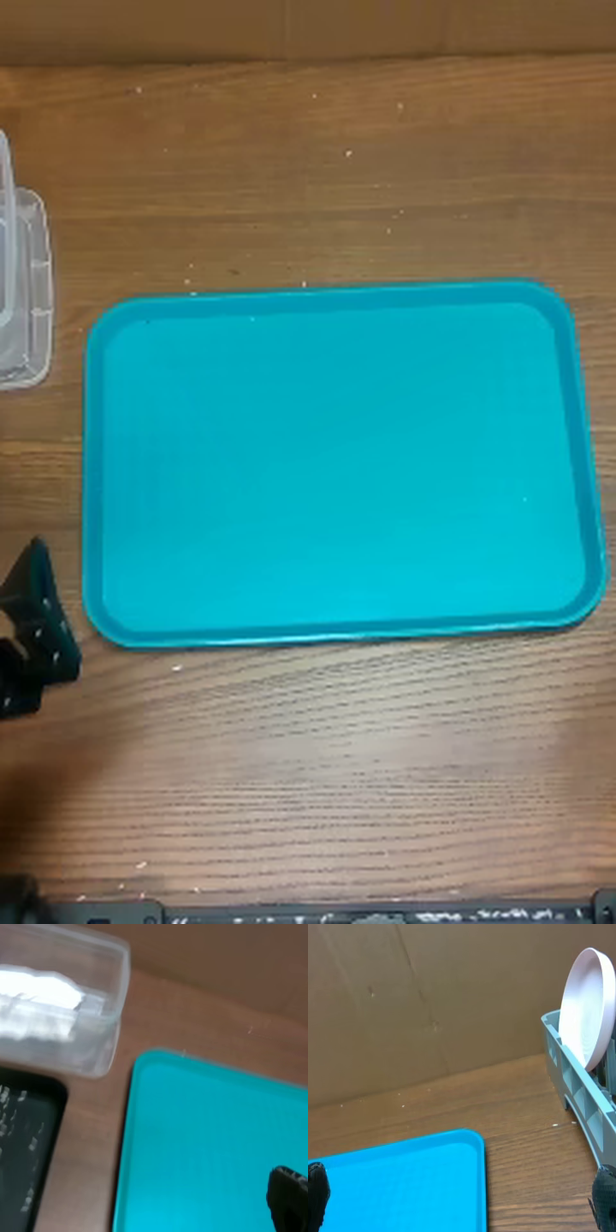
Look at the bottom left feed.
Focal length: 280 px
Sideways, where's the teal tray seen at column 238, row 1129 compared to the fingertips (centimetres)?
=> 14.3 cm to the right.
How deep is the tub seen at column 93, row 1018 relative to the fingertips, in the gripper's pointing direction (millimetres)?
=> 232 mm from the fingertips.
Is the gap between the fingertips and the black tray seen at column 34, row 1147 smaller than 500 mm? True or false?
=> true
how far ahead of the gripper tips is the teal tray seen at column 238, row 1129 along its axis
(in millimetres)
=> Around 250 mm to go.
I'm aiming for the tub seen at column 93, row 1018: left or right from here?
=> Left, that's it.
